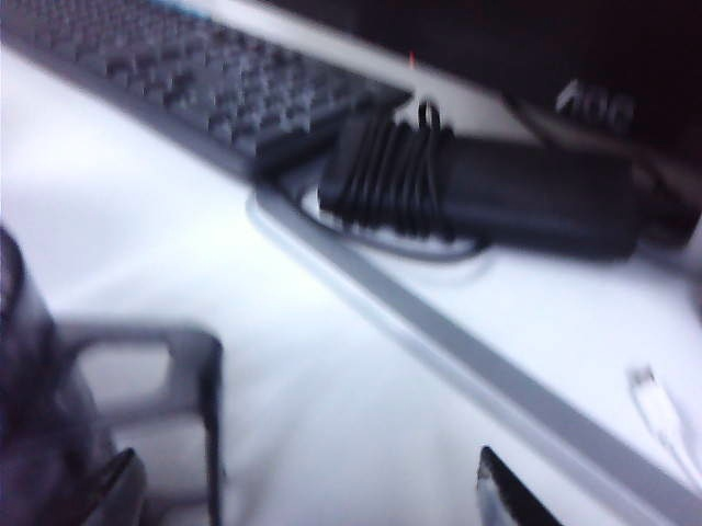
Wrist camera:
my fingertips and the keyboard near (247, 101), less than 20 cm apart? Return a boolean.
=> False
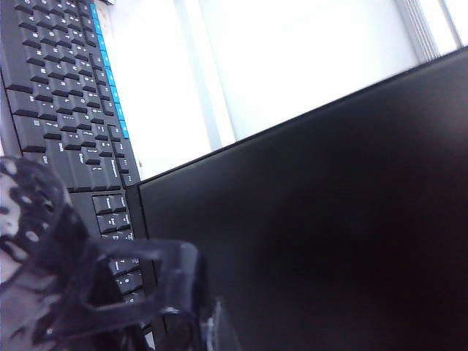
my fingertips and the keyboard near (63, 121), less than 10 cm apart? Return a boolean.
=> False
